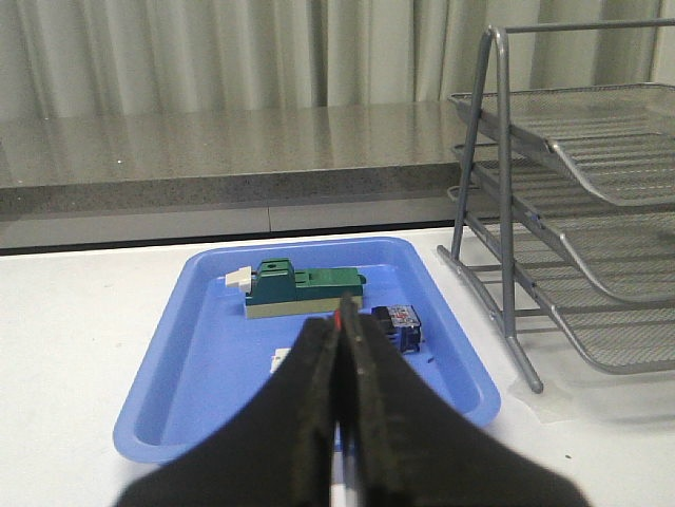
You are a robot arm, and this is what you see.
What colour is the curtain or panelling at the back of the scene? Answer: Pale grey-green
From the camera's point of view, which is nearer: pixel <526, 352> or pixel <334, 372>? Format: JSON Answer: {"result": "pixel <334, 372>"}
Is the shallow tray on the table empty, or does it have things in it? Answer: It has a few small objects in it, with much of its base left bare.
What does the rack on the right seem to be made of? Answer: Metal wire mesh and tubing
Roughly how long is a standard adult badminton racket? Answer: A standard badminton racket is about 67 centimetres long.
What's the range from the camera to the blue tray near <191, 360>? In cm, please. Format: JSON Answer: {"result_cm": 46.0}
